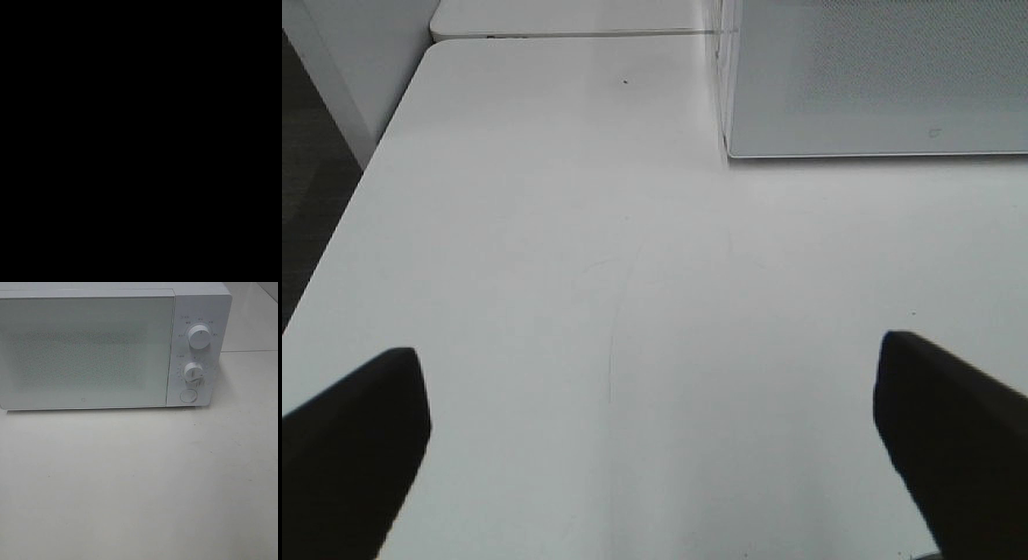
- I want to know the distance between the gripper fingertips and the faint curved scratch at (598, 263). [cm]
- ~35.2cm
